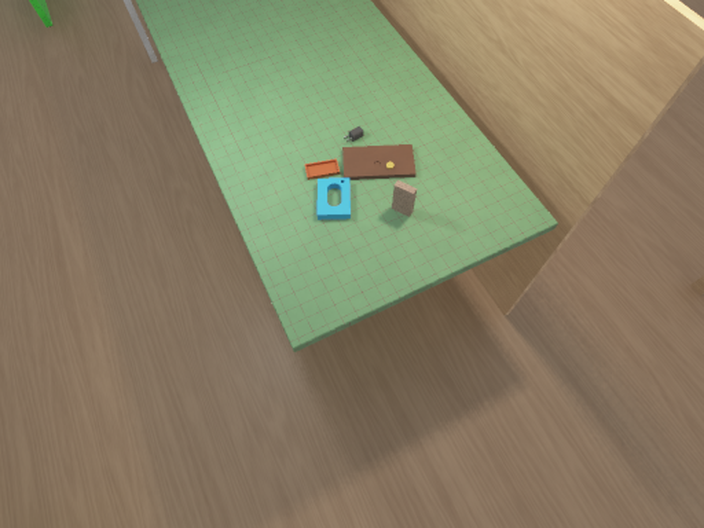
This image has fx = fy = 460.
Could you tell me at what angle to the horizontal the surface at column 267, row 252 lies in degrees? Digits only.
0
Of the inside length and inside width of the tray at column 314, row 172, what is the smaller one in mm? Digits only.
37
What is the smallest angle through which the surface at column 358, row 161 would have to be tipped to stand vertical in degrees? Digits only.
90
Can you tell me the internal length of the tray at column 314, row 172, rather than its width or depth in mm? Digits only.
78
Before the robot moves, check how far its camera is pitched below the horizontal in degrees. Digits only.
62
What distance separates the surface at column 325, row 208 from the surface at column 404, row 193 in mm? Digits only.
197
